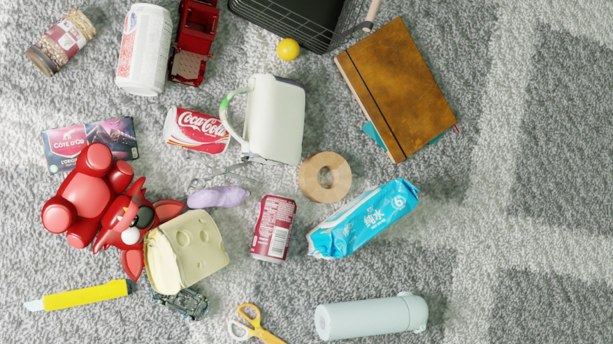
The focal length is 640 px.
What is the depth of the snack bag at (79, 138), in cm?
105.3
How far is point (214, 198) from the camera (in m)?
1.067
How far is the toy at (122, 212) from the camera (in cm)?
101.8
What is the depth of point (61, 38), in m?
0.994
